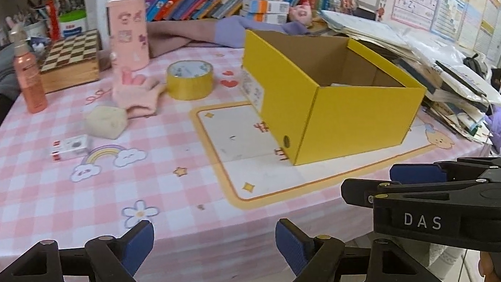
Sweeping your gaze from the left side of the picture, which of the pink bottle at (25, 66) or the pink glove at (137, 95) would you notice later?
the pink glove
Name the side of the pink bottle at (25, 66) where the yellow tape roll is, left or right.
right
